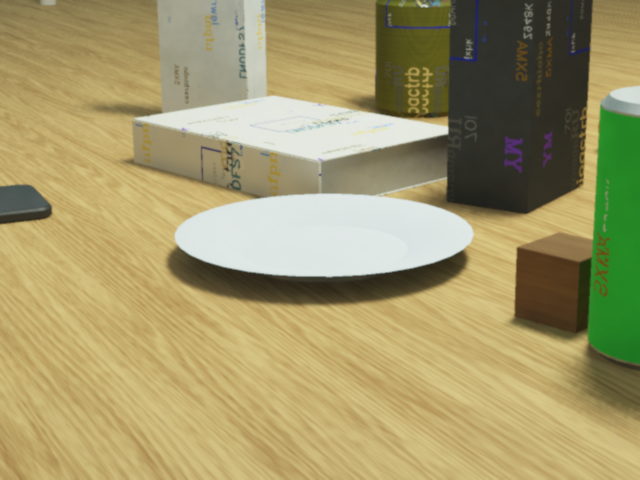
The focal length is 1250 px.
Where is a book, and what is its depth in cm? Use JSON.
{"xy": [293, 148], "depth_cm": 87.1}
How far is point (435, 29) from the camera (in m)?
1.13
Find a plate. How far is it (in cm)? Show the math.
Pixel: (324, 236)
Endpoints: (175, 238), (471, 238)
Span in the image = 471 - 175 = 296 px
Actual span ≈ 17.3 cm
Depth = focal length · actual span / span in the image = 1250 · 17.3 / 296 = 73.1 cm
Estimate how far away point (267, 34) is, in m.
1.79
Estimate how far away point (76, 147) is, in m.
1.05
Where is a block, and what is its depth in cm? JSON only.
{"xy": [554, 281], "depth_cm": 61.6}
